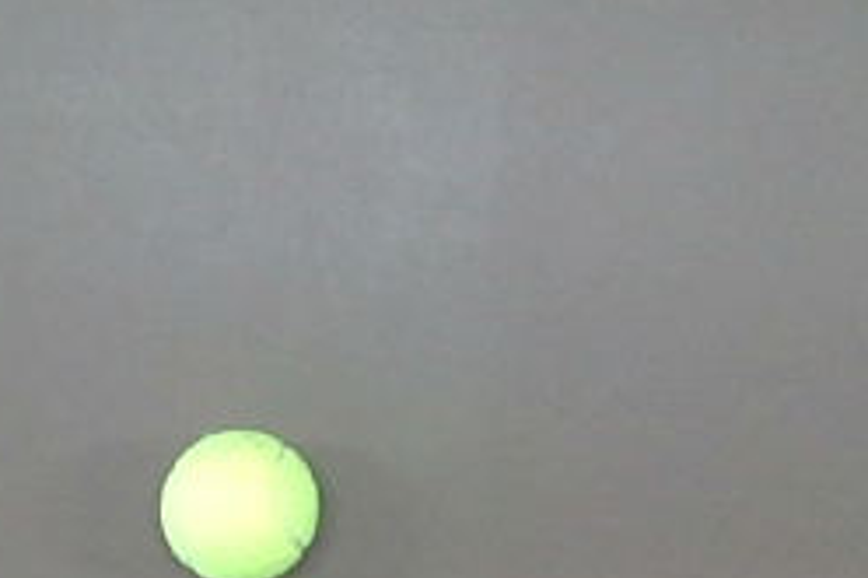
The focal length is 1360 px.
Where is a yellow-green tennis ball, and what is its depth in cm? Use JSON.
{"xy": [243, 502], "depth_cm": 55.6}
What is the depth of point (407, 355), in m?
0.601
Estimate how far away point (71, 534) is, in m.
0.607
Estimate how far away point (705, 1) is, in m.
0.589
